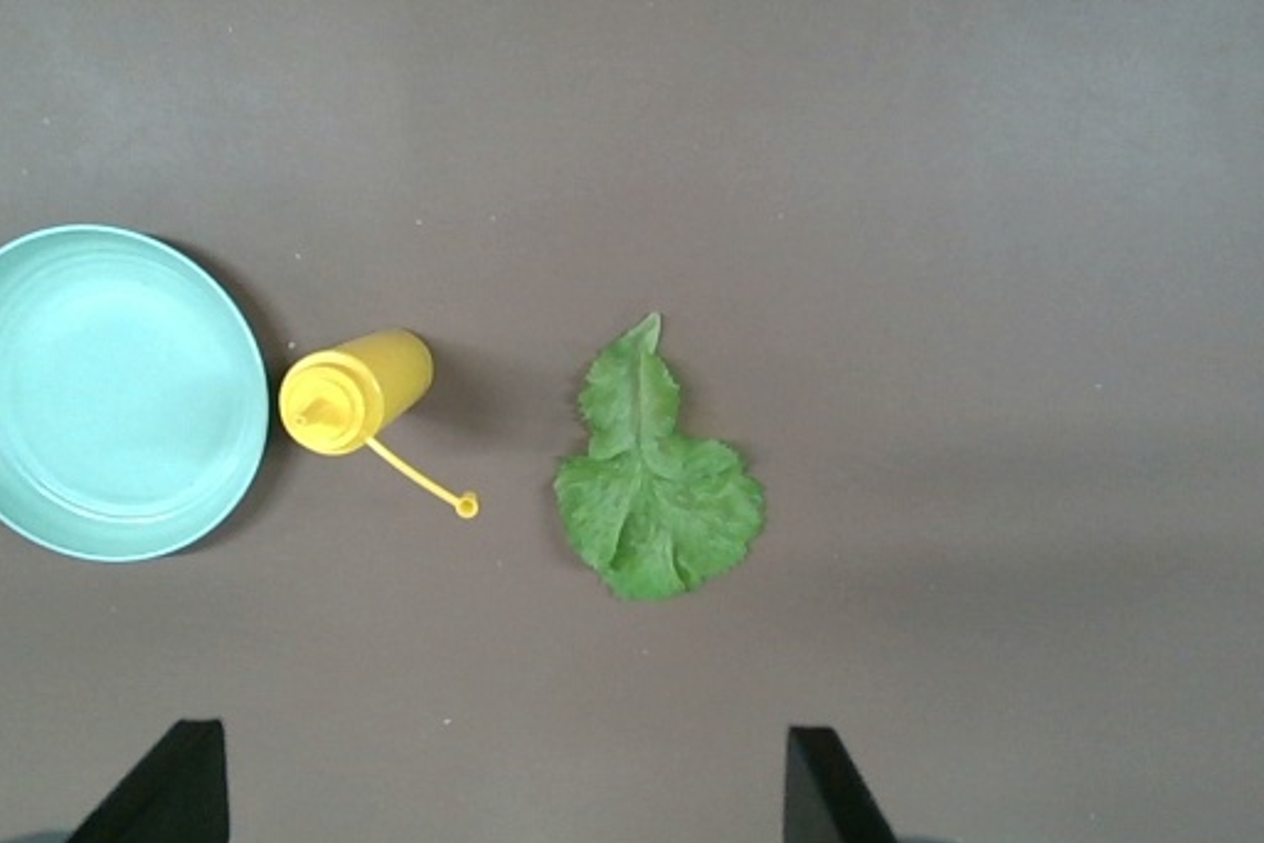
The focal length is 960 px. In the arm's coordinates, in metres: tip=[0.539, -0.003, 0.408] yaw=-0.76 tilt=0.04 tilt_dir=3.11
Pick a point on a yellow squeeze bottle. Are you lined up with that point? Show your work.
Yellow squeeze bottle: at (356, 385)
Where the gripper would land: (574, 403)
Gap right in the picture ≈ -0.093 m
Gap up in the picture ≈ 0.031 m
Picture right, in the arm's axes = (cos(yaw), sin(yaw)) = (cos(-0.76), sin(-0.76)) = (0.725, -0.689)
Picture up, in the arm's axes = (-sin(yaw), cos(yaw)) = (0.689, 0.725)
Move = gap right * picture right + gap up * picture up = -0.093 * (0.725, -0.689) + 0.031 * (0.689, 0.725) = (-0.046, 0.087) m
Target = tip + move = (0.539, -0.003) + (-0.046, 0.087) = (0.493, 0.084) m
Length of the move = sqrt((-0.046)^2 + 0.087^2) = 0.098 m
Lined up (within 0.02 m)? 0.098 >= 0.02, so no
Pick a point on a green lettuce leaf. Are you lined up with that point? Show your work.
Green lettuce leaf: at (661, 506)
Where the gripper would land: (574, 403)
Gap right in the picture ≈ 0.051 m
Gap up in the picture ≈ -0.061 m
Picture right, in the arm's axes = (cos(yaw), sin(yaw)) = (cos(-0.76), sin(-0.76)) = (0.725, -0.689)
Picture up, in the arm's axes = (-sin(yaw), cos(yaw)) = (0.689, 0.725)
Move = gap right * picture right + gap up * picture up = 0.051 * (0.725, -0.689) + (-0.061) * (0.689, 0.725) = (-0.005, -0.079) m
Target = tip + move = (0.539, -0.003) + (-0.005, -0.079) = (0.534, -0.082) m
Length of the move = sqrt((-0.005)^2 + (-0.079)^2) = 0.079 m
Lined up (within 0.02 m)? 0.079 >= 0.02, so no
